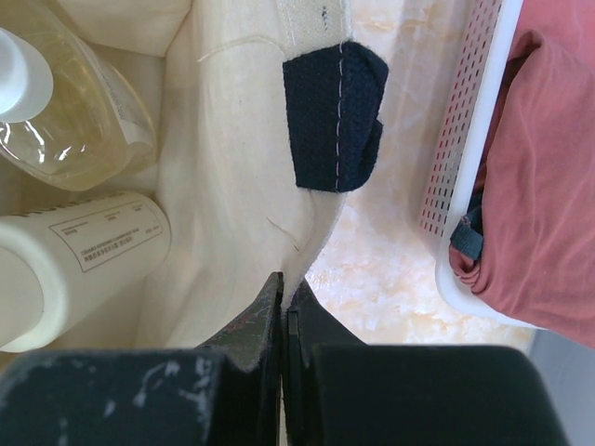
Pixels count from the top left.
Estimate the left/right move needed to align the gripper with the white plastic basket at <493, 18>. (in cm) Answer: right 13.8
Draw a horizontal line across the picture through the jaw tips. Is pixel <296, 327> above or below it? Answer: below
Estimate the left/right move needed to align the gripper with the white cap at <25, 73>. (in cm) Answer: left 8.4
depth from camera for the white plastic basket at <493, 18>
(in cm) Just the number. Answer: 24.5
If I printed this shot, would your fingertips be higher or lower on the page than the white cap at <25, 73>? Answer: lower
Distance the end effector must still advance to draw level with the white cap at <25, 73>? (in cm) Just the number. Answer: 3.3
